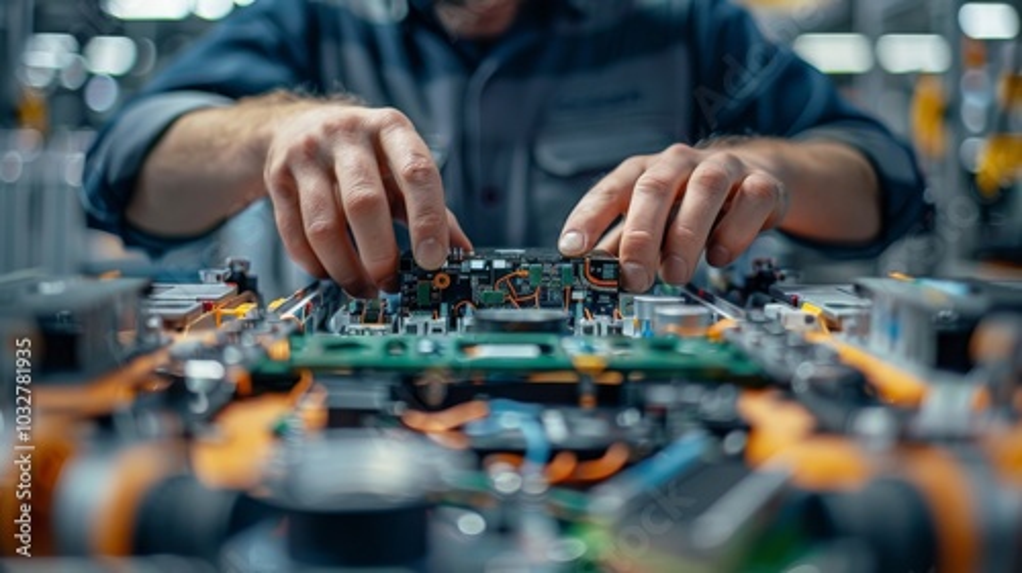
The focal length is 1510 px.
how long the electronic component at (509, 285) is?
Somewhere around 13.5 centimetres.

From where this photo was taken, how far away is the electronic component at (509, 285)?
Estimated at 94.0 centimetres.

